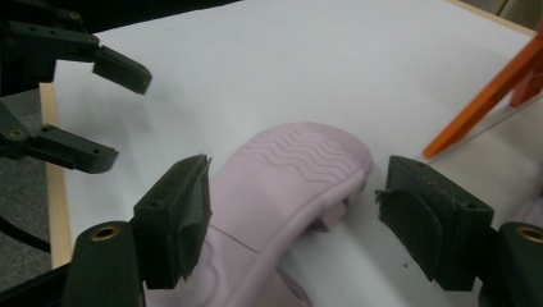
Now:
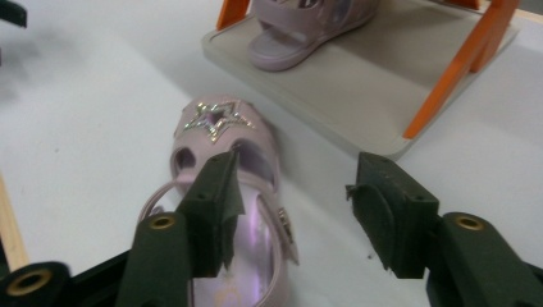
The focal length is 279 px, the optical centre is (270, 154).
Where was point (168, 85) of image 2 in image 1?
[358, 257]
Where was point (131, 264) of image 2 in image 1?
on the gripper
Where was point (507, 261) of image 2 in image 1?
on the gripper
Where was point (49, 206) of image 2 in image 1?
out of view
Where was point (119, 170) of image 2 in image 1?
out of view
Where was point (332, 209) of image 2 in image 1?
out of view
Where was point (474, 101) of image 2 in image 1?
out of view
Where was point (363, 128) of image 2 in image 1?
out of view
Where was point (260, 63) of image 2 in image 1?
out of view
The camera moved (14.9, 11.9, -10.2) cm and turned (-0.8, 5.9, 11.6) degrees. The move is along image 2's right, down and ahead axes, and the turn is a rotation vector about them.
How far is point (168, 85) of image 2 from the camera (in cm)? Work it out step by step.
Same point in image 1: (358, 257)
Lens distortion: small
Corrected for the turn = (358, 257) rotated by (0.8, -5.9, -11.6) degrees = (345, 233)
Disparity in x = 345 - 168 = 177 px
Pixels from centre = 345 - 270 = 75 px
Depth = (focal length · move right - pixels from centre · move ahead) / disparity = (279 · 14.9 - 75 · (-10.2)) / 177 = (4157.1 - (-765)) / 177 = 4922.1 / 177 = 27.8 cm
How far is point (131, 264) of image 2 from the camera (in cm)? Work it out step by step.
Same point in image 1: it moves with the camera, so can't triangulate
Depth ≈ 5.5 cm
